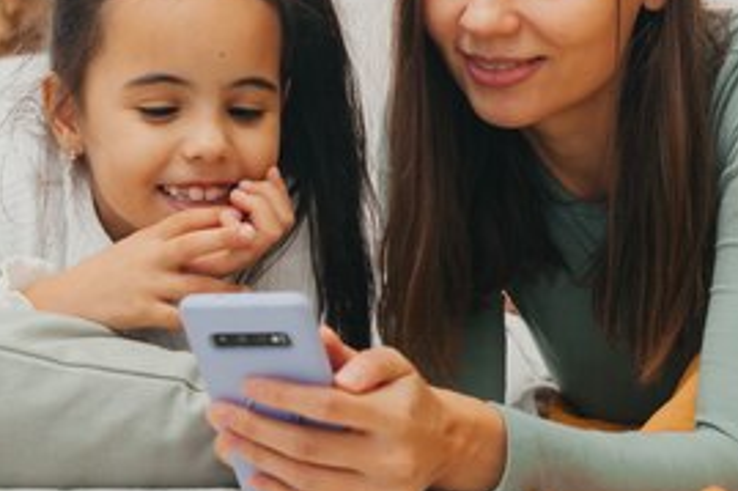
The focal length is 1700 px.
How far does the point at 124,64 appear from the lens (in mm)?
1356

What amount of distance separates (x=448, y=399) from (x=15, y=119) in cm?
64

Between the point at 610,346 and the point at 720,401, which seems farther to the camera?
the point at 610,346

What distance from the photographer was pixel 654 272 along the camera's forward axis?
1328mm

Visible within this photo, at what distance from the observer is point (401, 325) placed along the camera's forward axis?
143 cm

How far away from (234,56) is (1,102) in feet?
2.42

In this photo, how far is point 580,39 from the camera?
128 cm

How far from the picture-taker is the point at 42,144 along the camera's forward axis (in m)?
1.48

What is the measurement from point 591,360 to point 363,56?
0.73m

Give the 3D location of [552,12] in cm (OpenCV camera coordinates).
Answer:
(14, -18, 128)

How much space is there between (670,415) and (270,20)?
0.46 metres

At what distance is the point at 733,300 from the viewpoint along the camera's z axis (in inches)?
47.4

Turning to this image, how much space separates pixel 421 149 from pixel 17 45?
4.04 ft

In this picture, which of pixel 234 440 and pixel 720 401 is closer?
pixel 234 440

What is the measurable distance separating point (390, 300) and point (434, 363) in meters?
0.07

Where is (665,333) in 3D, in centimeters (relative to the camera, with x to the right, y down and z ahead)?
(23, 7, 134)

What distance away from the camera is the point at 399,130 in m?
1.41

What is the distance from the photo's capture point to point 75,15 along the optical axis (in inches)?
56.5

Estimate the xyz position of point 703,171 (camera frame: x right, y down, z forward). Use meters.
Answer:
(0.26, -0.06, 1.31)

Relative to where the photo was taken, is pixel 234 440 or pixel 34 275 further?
pixel 34 275

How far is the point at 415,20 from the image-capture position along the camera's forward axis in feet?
4.43

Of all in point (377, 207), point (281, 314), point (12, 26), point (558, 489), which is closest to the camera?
point (281, 314)

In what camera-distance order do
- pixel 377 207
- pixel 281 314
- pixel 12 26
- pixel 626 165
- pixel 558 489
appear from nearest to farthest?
pixel 281 314
pixel 558 489
pixel 626 165
pixel 377 207
pixel 12 26
